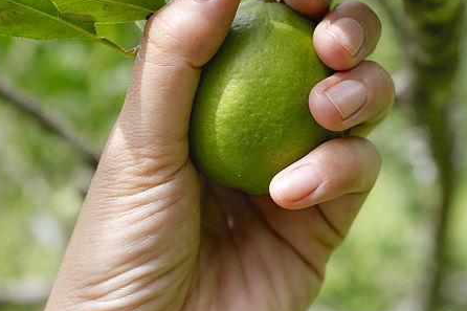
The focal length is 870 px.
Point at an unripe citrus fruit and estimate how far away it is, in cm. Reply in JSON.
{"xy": [257, 98], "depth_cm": 26.7}
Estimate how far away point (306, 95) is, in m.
0.28
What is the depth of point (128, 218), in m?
0.30
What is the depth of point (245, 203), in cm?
37.8
